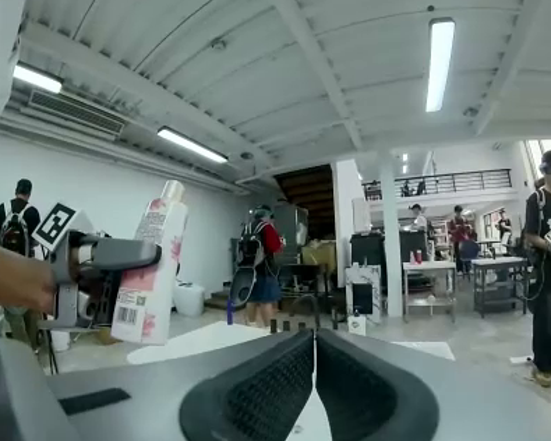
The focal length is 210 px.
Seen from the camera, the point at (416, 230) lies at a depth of 2.9 meters.
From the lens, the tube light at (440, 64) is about 1.2 meters away.
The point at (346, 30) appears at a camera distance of 1.4 meters.
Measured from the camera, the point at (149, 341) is 0.2 meters away.
